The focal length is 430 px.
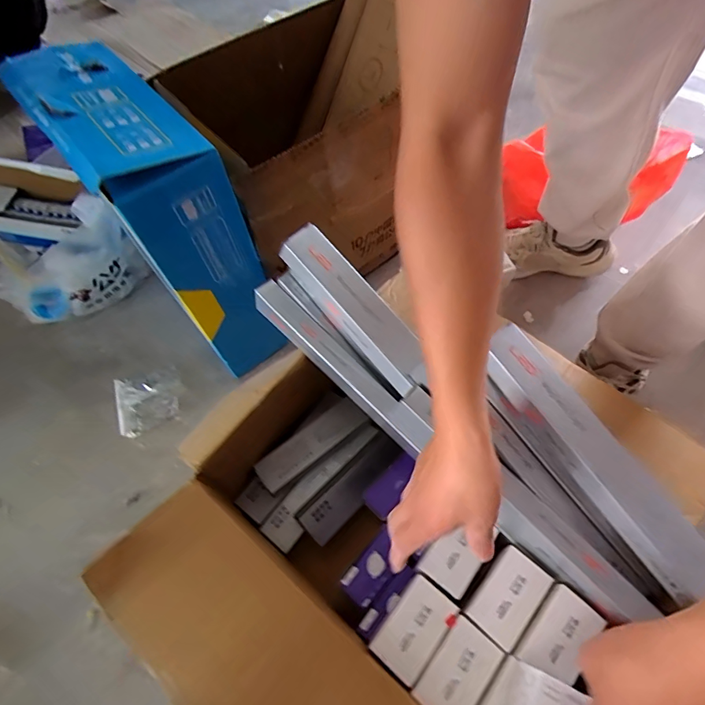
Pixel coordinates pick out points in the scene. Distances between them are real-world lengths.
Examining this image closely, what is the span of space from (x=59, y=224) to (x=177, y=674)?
0.78 metres

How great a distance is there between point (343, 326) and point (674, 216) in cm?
106.9

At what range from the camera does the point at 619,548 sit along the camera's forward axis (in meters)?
0.48

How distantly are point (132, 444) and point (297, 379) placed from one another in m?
0.34

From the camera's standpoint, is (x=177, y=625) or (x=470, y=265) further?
(x=177, y=625)

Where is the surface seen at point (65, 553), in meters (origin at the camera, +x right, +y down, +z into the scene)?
(-0.434, 0.304, 0.671)

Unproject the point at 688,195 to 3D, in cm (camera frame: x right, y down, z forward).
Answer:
(86.4, -40.4, 109.8)

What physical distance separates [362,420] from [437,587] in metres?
0.28

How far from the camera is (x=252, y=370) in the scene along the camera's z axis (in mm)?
825

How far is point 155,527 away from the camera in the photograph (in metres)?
0.48

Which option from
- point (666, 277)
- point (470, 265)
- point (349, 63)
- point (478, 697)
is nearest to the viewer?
point (470, 265)

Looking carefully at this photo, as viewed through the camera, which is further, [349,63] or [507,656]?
[349,63]

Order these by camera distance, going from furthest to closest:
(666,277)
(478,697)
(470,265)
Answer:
(666,277)
(478,697)
(470,265)

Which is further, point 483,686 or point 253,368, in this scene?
point 253,368

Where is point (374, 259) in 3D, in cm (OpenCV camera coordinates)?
(4.6, -19.3, 89.2)

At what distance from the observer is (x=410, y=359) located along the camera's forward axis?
52.1 centimetres

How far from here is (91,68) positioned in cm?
56.4

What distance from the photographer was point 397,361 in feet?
1.72

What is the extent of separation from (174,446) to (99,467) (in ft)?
0.40

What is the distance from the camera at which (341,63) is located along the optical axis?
0.79 m

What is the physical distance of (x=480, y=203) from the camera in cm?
32.2

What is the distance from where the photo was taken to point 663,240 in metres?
1.14

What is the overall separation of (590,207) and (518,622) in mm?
622
